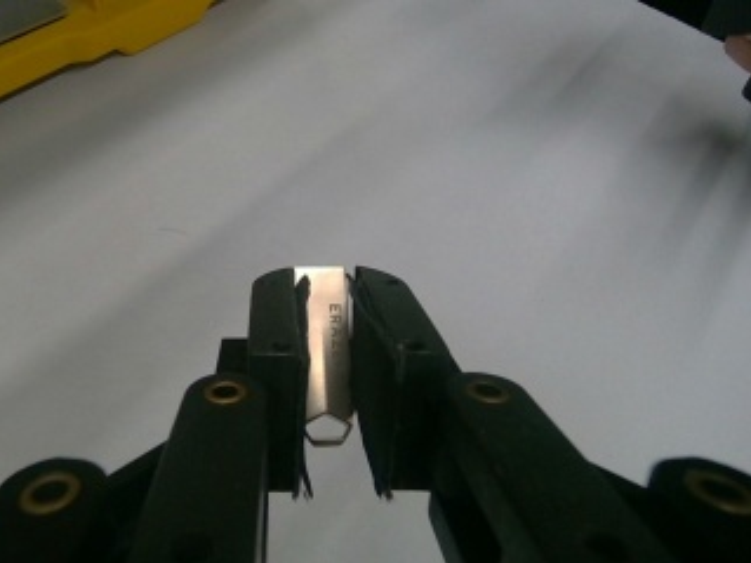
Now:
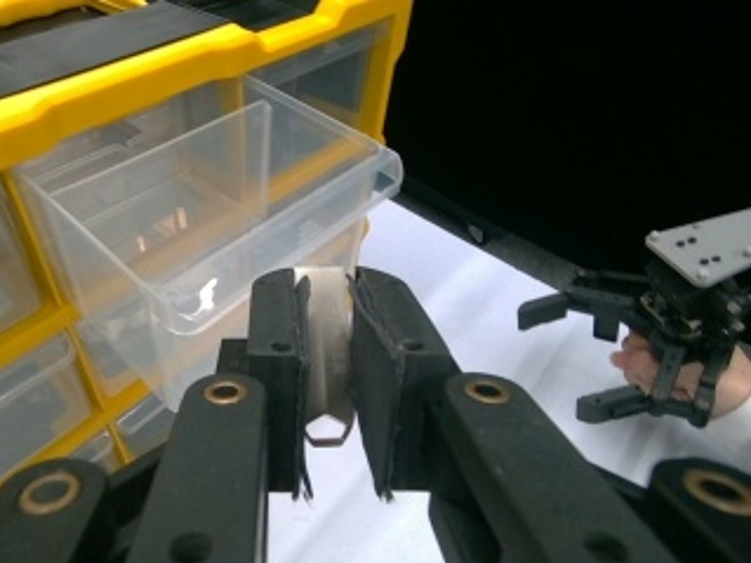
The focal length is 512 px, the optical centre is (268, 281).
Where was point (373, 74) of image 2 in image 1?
out of view
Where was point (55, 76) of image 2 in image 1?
out of view
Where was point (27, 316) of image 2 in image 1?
out of view
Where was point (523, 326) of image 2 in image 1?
out of view
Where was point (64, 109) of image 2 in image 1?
out of view
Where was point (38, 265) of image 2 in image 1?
out of view
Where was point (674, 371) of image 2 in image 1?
out of view
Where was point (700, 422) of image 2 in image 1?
out of view
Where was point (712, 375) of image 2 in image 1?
out of view
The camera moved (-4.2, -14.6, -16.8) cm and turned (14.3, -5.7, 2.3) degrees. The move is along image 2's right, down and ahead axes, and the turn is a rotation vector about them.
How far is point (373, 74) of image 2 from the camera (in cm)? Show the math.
Same point in image 1: out of view, so can't triangulate
Estimated depth ≈ 33.4 cm
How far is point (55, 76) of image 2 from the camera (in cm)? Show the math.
Same point in image 1: out of view, so can't triangulate
Estimated depth ≈ 19.8 cm
